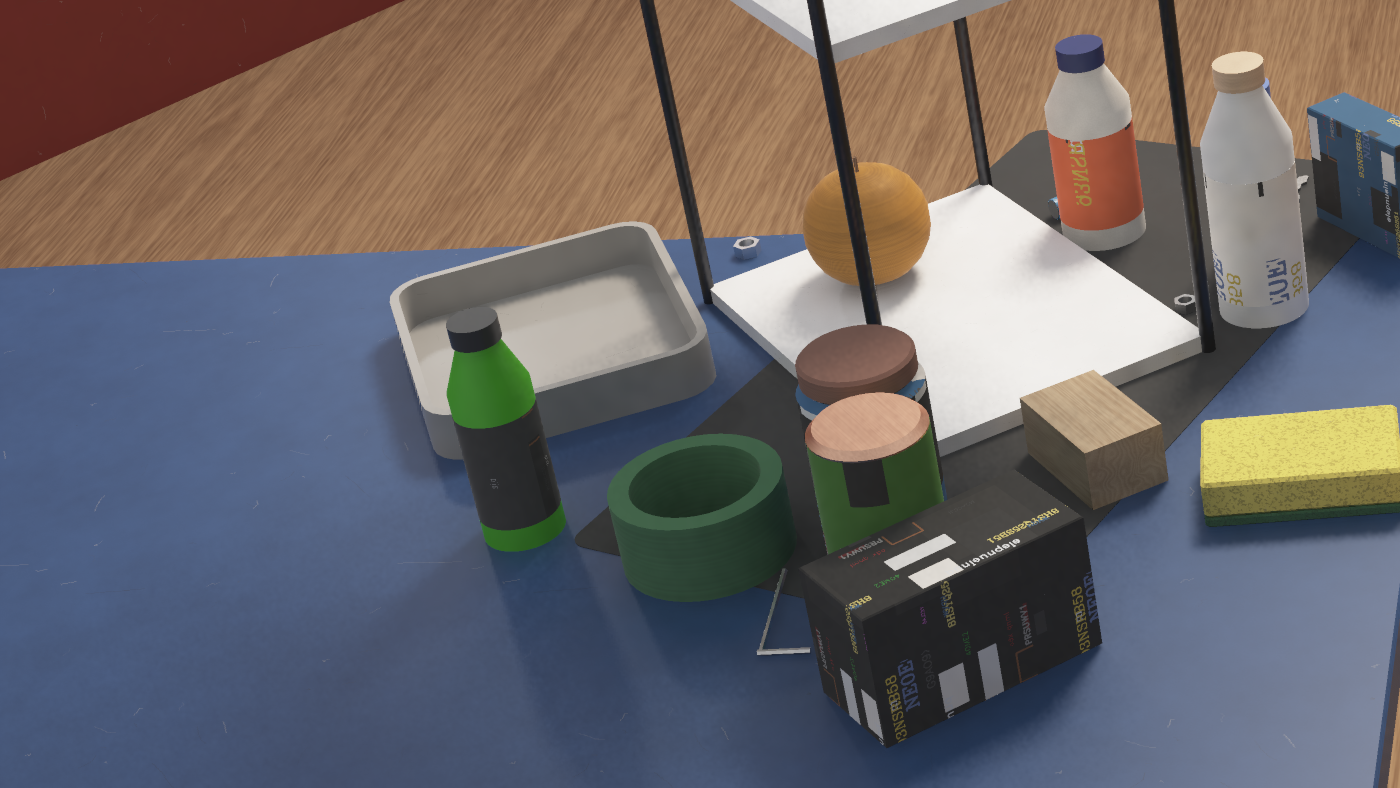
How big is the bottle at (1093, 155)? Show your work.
True size ≈ 14.1 cm
Edge pixels: (1077, 35), (1106, 249)
Size in pixels = √((1106 − 1077)² + (249 − 35)²) = 216 px
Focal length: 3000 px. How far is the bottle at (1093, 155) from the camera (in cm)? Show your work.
Distance from the camera = focal length × true size ÷ size in pixels = 3000 × 14.1 ÷ 216 = 195.8 cm
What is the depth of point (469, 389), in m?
1.707
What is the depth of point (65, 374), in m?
2.070
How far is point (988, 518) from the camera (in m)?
1.539
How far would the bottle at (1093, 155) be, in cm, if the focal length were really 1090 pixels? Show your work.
Distance from the camera = focal length × true size ÷ size in pixels = 1090 × 14.1 ÷ 216 = 71.2 cm
